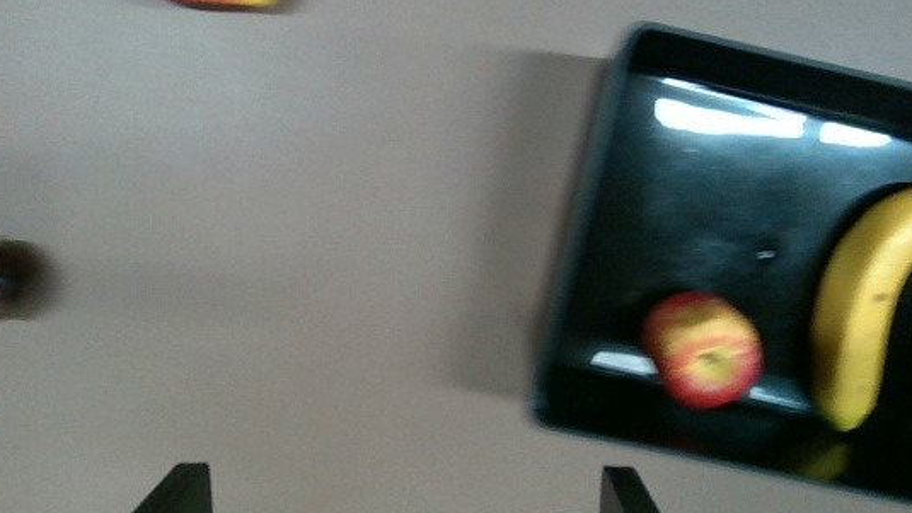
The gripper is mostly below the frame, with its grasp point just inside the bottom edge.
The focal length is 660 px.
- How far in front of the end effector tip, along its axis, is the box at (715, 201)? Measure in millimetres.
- About 314 millimetres.
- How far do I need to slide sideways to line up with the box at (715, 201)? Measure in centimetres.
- Right: 20.1 centimetres.
